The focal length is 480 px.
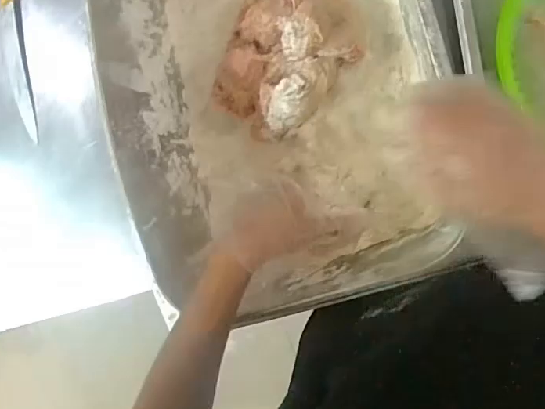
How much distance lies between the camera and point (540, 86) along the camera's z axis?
370 mm

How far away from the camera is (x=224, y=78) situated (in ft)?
1.756

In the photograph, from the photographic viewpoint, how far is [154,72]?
0.528 metres

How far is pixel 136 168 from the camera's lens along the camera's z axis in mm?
470

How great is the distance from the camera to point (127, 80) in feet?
1.598
